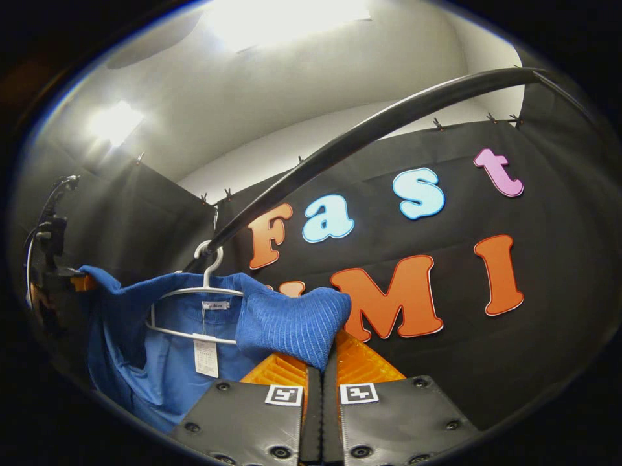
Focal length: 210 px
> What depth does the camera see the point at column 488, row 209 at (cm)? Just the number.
55.1
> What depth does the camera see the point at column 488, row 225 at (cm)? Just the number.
52.8
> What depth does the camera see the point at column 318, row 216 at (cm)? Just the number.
93.0
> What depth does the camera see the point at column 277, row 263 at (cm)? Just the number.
91.3
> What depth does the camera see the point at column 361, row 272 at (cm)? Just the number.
69.5
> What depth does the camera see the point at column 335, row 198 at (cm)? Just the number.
93.8
